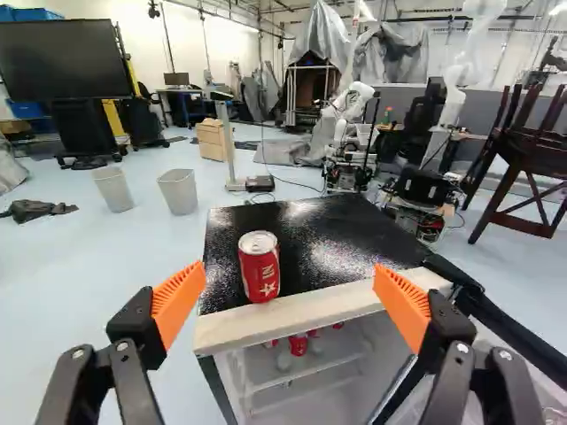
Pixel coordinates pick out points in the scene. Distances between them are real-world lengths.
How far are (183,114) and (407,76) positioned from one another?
18.047 ft

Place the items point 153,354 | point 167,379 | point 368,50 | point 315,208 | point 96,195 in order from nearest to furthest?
point 153,354 < point 315,208 < point 167,379 < point 96,195 < point 368,50

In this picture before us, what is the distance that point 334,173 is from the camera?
2.45 meters

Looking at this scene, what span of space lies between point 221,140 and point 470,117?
3465mm

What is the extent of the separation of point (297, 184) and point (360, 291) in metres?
2.54

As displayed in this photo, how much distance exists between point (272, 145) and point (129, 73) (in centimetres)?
219.7

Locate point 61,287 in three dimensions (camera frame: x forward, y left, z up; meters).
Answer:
(1.305, 1.465, -0.414)

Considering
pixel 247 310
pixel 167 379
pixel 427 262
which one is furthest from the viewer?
pixel 167 379

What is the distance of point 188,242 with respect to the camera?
5.672ft

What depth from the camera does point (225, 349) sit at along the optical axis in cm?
29.2

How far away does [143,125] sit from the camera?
391.5 centimetres

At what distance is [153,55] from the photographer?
5.25 meters

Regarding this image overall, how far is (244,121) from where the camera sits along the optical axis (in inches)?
278.53

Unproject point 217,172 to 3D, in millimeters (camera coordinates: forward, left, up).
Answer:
(3159, 1113, 745)

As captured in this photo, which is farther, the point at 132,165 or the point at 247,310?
the point at 132,165

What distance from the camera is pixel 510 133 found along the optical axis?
1.58 meters

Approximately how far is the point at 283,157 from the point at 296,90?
249.6 cm

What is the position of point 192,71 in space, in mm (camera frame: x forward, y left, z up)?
(6179, 2932, 4457)

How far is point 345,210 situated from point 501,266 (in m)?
1.75

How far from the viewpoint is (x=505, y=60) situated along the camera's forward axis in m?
5.29

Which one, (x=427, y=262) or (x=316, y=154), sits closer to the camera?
(x=427, y=262)

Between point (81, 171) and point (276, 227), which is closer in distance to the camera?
point (276, 227)

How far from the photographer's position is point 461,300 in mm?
367
